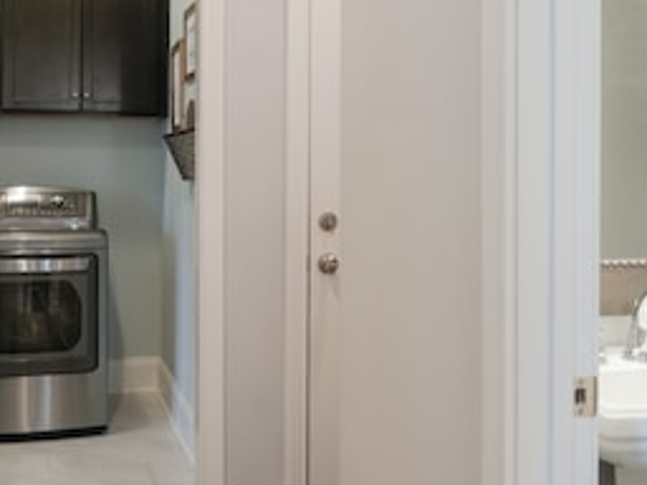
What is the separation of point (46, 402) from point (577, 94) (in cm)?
308

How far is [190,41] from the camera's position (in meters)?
3.19

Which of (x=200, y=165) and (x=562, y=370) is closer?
(x=562, y=370)

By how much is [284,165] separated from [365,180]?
1.05 metres

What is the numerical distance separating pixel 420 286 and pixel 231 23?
4.70ft

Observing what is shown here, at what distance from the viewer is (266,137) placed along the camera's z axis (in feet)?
8.22

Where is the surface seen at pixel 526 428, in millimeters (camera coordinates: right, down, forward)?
(243, 222, 1035)

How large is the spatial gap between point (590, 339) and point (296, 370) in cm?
162

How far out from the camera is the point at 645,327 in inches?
72.8

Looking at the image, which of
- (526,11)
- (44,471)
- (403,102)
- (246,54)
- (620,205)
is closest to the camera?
(526,11)

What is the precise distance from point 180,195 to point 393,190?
8.21 ft

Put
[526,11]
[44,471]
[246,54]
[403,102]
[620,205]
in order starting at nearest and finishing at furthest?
[526,11]
[403,102]
[620,205]
[246,54]
[44,471]

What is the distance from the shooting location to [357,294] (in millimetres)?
1566

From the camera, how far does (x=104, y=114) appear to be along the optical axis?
3.89 metres

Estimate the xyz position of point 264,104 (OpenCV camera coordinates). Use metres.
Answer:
(-0.19, -0.44, 2.49)

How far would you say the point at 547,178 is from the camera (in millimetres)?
1008

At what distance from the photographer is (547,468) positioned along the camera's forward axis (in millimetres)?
1041

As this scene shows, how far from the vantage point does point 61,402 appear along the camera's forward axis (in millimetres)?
3543

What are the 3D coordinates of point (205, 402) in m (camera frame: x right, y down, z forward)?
(-0.37, 0.49, 2.52)

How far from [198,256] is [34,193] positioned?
5.33 ft

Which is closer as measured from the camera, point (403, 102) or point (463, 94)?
point (463, 94)

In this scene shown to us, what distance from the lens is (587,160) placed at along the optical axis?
102 cm

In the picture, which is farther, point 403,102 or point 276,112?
point 276,112
